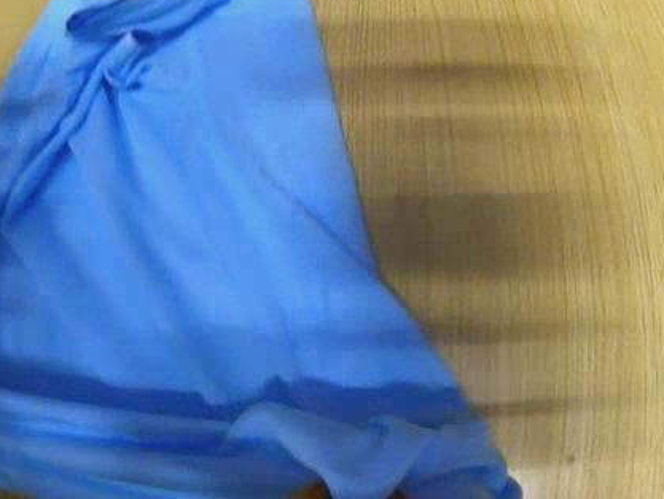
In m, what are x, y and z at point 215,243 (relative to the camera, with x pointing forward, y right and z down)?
(0.207, -0.048, -0.003)

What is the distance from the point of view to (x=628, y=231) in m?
0.182

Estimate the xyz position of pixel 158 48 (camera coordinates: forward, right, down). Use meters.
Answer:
(0.239, -0.091, -0.120)

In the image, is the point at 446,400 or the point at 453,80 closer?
the point at 446,400

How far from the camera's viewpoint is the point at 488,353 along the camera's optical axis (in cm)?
18.0

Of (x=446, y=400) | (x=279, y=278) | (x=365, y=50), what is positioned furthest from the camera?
(x=365, y=50)

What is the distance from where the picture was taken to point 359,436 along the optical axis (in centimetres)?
15.3

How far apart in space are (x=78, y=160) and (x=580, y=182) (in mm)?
230

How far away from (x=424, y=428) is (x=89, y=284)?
0.156m

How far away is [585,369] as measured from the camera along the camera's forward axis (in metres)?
0.170

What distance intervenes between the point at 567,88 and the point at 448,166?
75mm

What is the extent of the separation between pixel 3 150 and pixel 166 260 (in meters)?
0.130

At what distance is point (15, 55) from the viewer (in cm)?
28.6

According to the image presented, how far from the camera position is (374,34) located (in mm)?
234

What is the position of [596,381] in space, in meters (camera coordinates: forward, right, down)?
(0.168, 0.099, 0.056)

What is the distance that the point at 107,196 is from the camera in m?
0.220

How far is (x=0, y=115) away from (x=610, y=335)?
337mm

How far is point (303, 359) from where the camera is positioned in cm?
18.6

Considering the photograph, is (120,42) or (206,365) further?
(120,42)

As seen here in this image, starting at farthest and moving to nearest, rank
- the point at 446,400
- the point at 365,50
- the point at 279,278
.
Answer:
the point at 365,50 > the point at 279,278 > the point at 446,400

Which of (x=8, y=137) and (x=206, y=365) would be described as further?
(x=8, y=137)

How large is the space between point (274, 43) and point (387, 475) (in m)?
0.220

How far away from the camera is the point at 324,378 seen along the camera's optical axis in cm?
18.3
